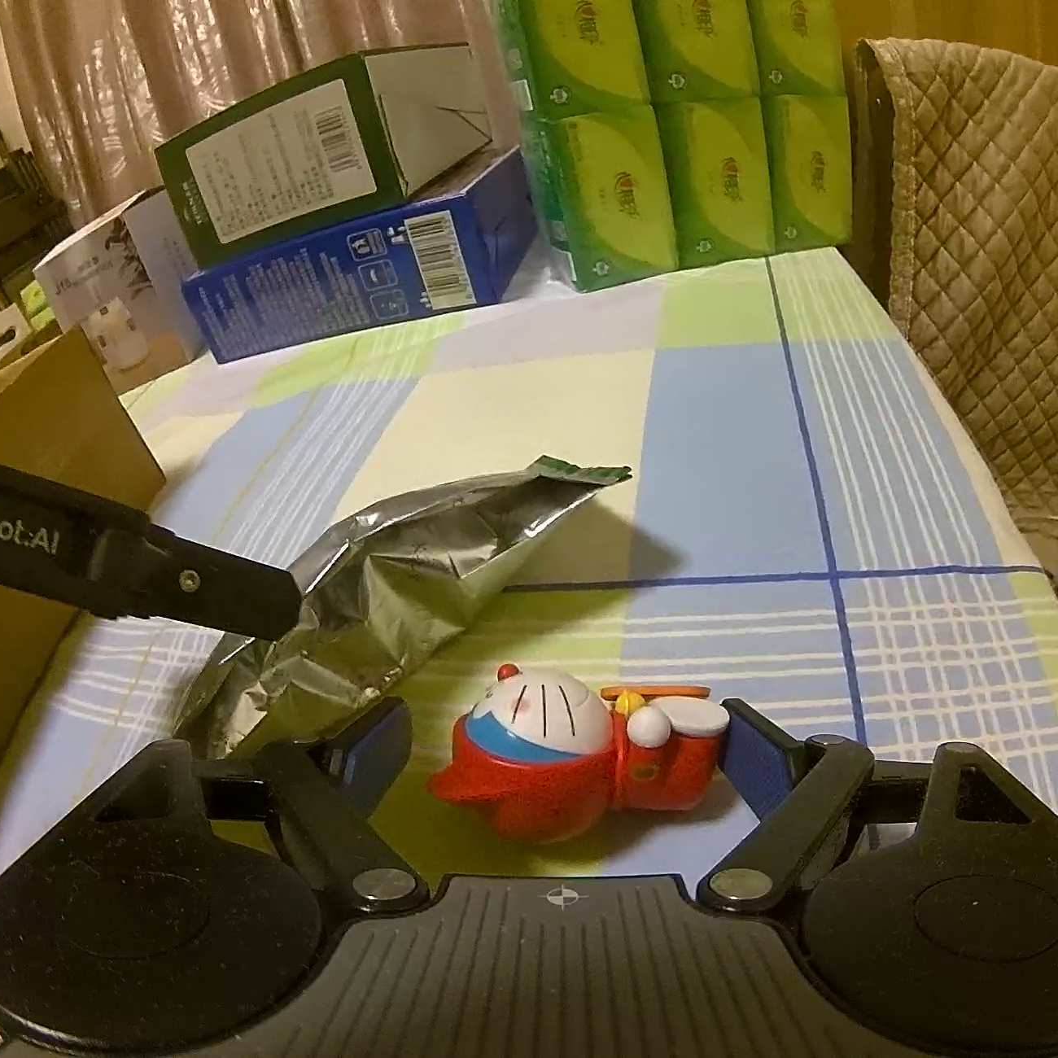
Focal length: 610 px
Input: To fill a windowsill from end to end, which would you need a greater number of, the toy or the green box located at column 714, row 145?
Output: the toy
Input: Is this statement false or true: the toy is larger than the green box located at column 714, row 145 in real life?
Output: false
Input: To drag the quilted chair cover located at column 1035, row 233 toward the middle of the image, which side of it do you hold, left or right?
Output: left
